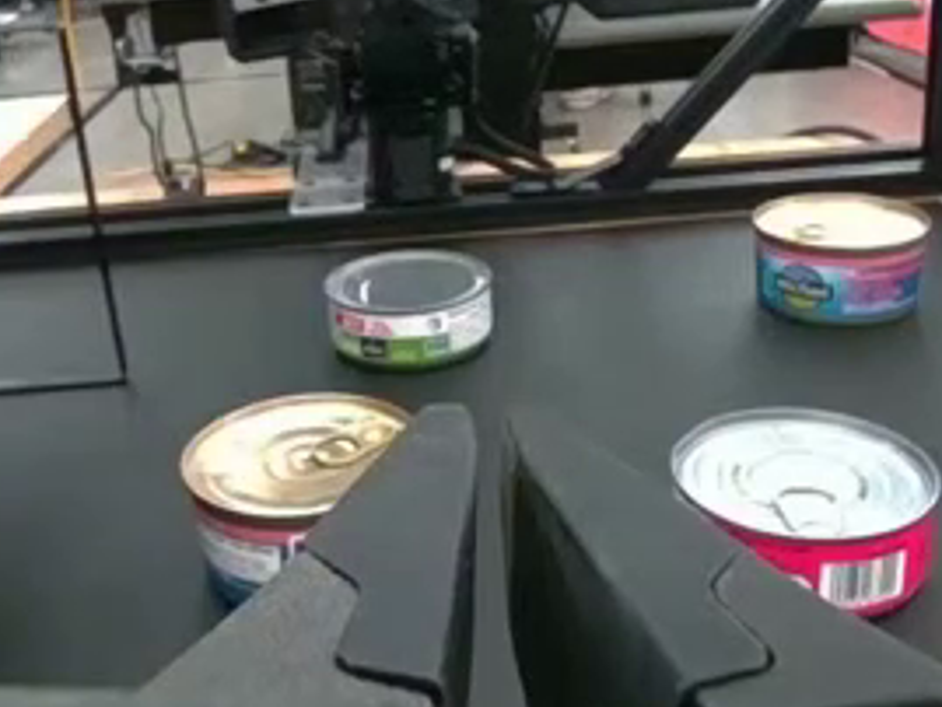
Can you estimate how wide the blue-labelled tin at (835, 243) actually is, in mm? around 80 millimeters
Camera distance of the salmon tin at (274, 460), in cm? around 40.6 centimeters
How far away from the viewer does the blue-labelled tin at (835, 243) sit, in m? around 0.586 meters
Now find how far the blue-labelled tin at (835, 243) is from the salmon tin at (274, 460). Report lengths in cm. around 33.8 centimeters
